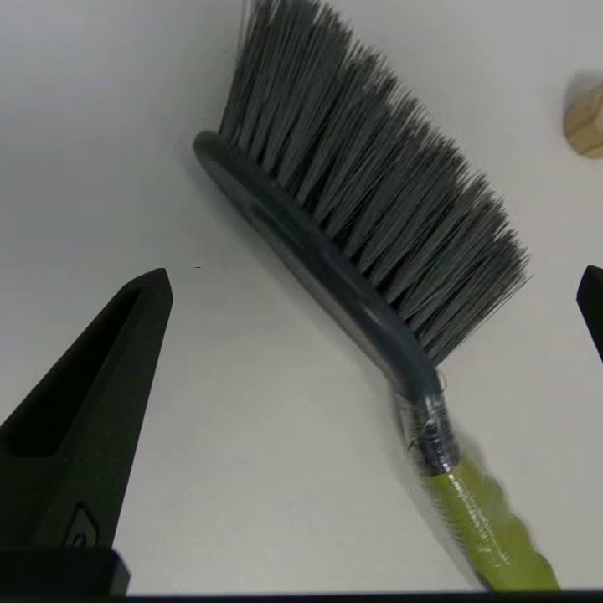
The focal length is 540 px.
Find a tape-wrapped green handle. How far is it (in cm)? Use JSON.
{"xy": [513, 568], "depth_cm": 22.3}
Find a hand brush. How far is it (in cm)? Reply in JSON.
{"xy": [350, 182], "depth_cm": 19.3}
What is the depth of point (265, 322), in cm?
22.9
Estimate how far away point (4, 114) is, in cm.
21.0
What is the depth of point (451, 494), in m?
0.215
